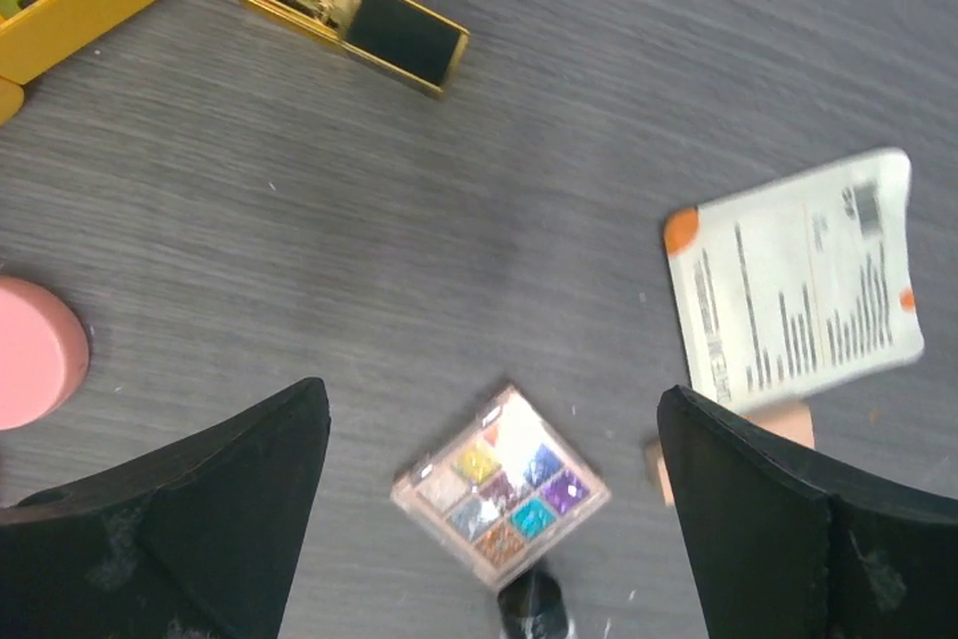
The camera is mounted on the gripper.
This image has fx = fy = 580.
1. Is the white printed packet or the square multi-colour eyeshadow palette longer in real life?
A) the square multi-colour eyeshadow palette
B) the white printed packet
B) the white printed packet
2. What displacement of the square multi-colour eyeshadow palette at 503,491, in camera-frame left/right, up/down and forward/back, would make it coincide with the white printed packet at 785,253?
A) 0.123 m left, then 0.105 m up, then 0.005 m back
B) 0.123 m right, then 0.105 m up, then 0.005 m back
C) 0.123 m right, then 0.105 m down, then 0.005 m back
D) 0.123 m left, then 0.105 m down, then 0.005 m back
B) 0.123 m right, then 0.105 m up, then 0.005 m back
